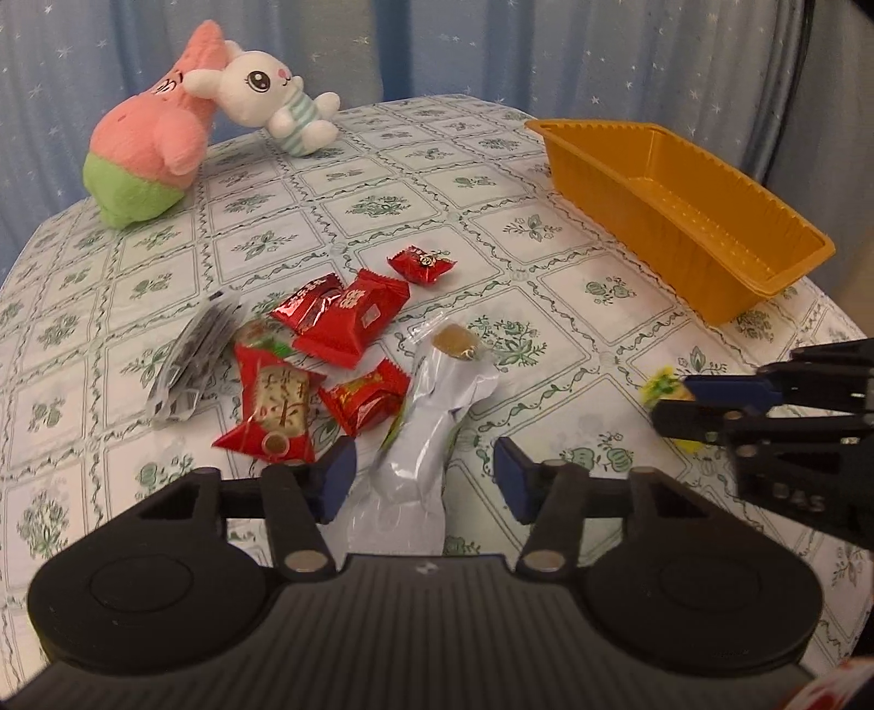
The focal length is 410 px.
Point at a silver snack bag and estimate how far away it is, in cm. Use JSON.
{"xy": [432, 432], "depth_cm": 16.8}
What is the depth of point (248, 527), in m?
0.157
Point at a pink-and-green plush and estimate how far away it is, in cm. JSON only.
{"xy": [148, 142], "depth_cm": 28.0}
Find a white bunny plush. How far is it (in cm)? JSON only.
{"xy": [273, 104], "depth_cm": 36.4}
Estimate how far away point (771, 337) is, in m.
0.236
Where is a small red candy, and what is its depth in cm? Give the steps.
Location: (422, 264)
Edge pixels: (392, 256), (441, 275)
Size in the image = sqrt((441 - 392)^2 + (275 - 256)^2) = 53 px
True size ≈ 3.5 cm
Depth = focal length * true size / size in the image = 410 * 3.5 / 53 = 27.1 cm
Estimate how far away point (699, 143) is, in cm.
88.1
